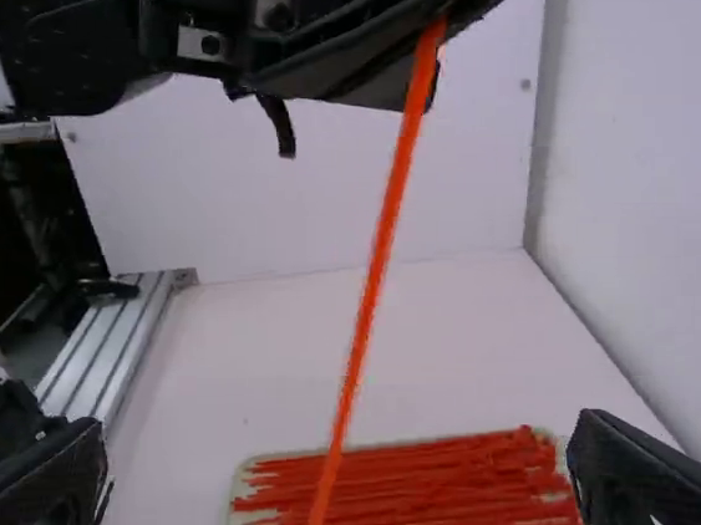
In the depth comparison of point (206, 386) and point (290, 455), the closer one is point (290, 455).
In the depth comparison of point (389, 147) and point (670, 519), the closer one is point (670, 519).
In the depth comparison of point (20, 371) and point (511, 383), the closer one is point (511, 383).
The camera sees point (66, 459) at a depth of 0.080 meters.
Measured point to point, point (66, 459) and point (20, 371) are 2.038 meters apart.
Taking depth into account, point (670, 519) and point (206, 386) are 0.675 meters apart.
